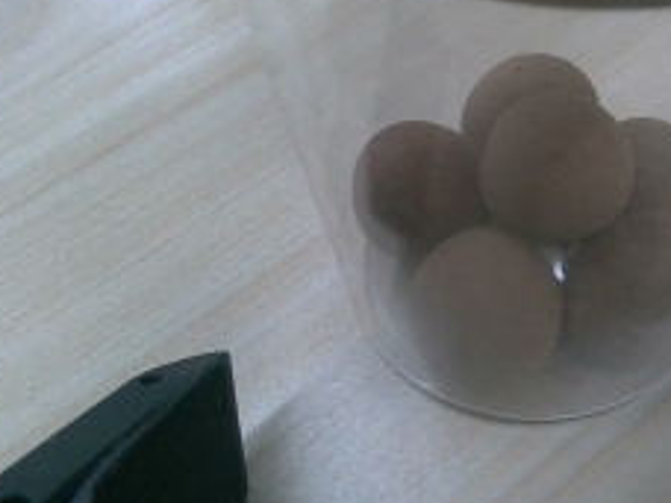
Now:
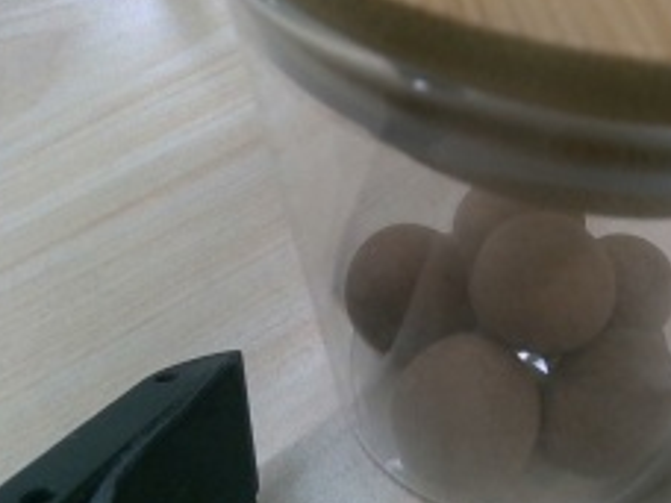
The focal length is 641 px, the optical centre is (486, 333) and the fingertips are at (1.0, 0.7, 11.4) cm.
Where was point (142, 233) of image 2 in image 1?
[147, 162]
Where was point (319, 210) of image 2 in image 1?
[321, 119]
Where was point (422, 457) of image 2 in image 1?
[442, 362]
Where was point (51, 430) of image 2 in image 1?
[73, 359]
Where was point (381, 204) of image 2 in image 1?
[384, 105]
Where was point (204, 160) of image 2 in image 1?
[203, 85]
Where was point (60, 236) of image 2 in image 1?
[66, 171]
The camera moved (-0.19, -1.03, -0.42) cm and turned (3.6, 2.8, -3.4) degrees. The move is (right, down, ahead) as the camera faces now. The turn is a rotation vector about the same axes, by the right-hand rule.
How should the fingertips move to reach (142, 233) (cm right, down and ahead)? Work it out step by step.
Same point in image 1: (147, 162)
Lens distortion: small
Corrected for the turn = (147, 162) rotated by (-3.6, -2.8, 3.4) degrees = (121, 180)
Shift in y = 180 − 233 = -53 px
Pixels from centre = 180 − 333 = -153 px
Depth = (focal length × move down − pixels from centre × move ahead) / shift = (641 × (-1.03) − (-153) × (-0.42)) / (-53) = (-660.23 − 64.26) / (-53) = -724.49 / (-53) = 13.7 cm
Right of the camera = (x − centre x) × depth / focal length = (142 − 486) × 13.7 / 641 = -7.4 cm
Down from the camera = (y − centre y) × depth / focal length = (233 − 333) × 13.7 / 641 = -2.1 cm
Offset = (right, down, depth) − fingertips = (-7.4, -2.1, 13.7) − (1.0, 0.7, 11.4) = (-8.4, -2.8, 2.3) cm
Between the fingers? no
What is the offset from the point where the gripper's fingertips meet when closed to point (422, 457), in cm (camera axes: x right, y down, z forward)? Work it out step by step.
Same point in image 1: (442, 362)
Lens distortion: small
Corrected for the turn = (442, 362) rotated by (-3.6, -2.8, 3.4) degrees = (407, 399)
Shift in y = 399 − 457 = -58 px
Pixels from centre = 399 − 333 = 66 px
Depth = (focal length × move down − pixels from centre × move ahead) / shift = (641 × (-1.03) − 66 × (-0.42)) / (-58) = (-660.23 − (-27.72)) / (-58) = -632.51 / (-58) = 10.9 cm
Right of the camera = (x − centre x) × depth / focal length = (422 − 486) × 10.9 / 641 = -1.1 cm
Down from the camera = (y − centre y) × depth / focal length = (457 − 333) × 10.9 / 641 = 2.1 cm
Offset = (right, down, depth) − fingertips = (-1.1, 2.1, 10.9) − (1.0, 0.7, 11.4) = (-2.1, 1.4, -0.5) cm
Between the fingers? maybe
